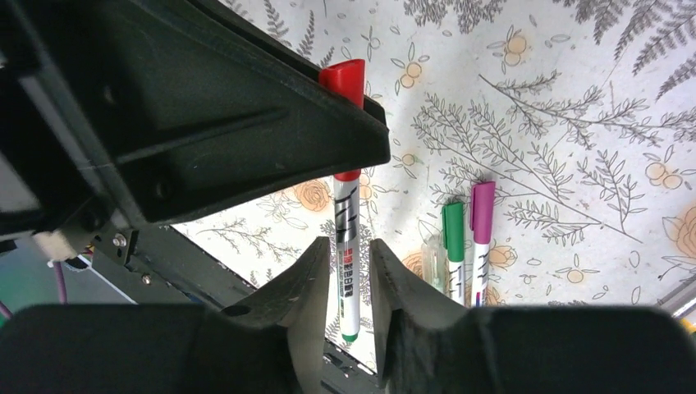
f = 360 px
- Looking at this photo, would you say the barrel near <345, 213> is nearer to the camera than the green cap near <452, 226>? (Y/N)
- Y
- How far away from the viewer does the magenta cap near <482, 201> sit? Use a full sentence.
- The camera sees the magenta cap near <482, 201> at a depth of 22.6 cm.
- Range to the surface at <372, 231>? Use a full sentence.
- The depth of the surface at <372, 231> is 27.1 cm.
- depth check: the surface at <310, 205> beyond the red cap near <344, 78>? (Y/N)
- Y
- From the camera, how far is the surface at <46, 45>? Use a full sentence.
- Measured from the camera, the surface at <46, 45> is 7.8 cm away.
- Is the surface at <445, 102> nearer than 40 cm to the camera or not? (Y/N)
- Y
